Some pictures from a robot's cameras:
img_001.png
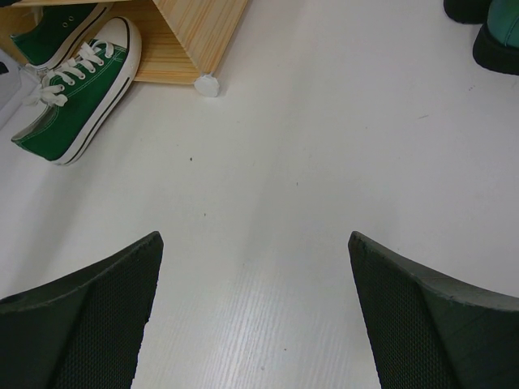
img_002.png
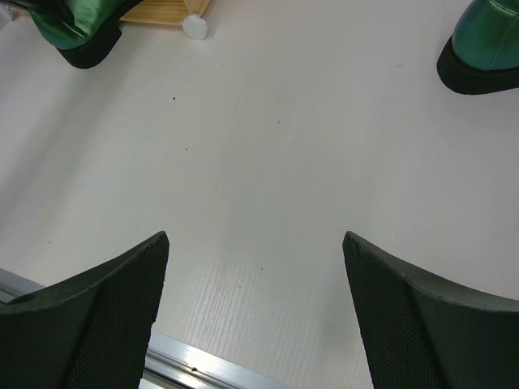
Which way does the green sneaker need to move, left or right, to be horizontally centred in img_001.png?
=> right
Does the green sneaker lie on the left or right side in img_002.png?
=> right
